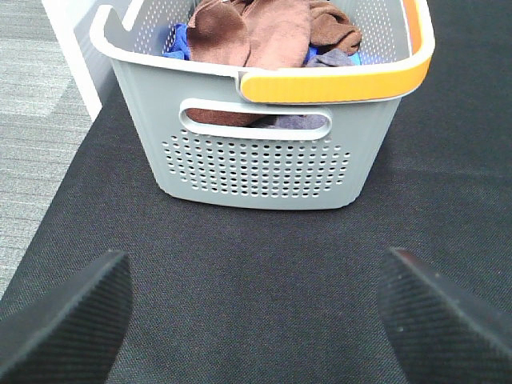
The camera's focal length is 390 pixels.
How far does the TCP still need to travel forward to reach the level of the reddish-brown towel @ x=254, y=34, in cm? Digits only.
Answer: 42.5
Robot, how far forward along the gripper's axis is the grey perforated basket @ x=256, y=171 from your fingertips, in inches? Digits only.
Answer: 9.7
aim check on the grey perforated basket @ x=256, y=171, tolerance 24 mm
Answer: Nope.
